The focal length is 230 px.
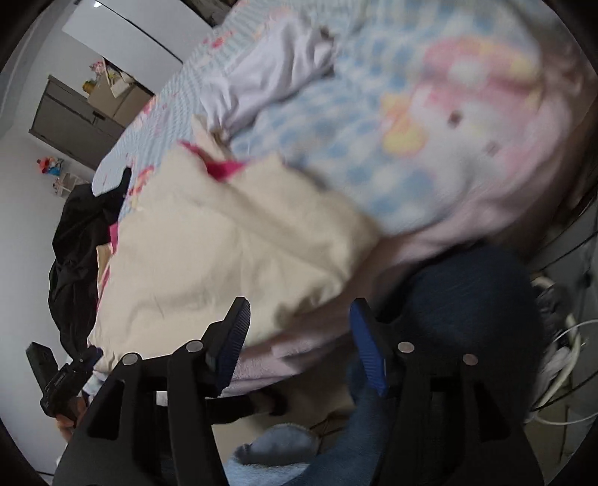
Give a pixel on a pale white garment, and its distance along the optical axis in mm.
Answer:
(269, 74), 183 mm

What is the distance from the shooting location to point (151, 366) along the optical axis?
0.200 ft

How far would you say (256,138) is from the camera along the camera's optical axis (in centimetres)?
20.2

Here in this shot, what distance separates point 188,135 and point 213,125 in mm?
210

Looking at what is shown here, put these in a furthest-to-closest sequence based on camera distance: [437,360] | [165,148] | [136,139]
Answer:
1. [136,139]
2. [165,148]
3. [437,360]

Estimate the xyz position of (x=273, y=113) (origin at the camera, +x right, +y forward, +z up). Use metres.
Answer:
(-0.023, 0.193, 0.125)

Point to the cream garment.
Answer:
(224, 243)

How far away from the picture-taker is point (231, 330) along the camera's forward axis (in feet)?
0.269

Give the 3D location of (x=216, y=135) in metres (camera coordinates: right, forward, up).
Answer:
(-0.086, 0.213, 0.115)

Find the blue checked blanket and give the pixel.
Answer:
(430, 131)

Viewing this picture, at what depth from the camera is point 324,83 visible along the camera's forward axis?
17.5cm

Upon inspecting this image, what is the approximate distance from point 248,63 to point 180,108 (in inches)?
16.46

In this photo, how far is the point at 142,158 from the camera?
0.461 metres

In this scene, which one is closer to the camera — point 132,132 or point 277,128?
point 277,128

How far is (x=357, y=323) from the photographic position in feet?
0.305

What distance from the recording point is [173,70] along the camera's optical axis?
131.6 cm

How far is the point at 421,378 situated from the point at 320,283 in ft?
0.247

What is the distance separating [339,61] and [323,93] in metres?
0.039

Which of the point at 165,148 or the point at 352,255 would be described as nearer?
the point at 352,255

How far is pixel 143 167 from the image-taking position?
17.07 inches
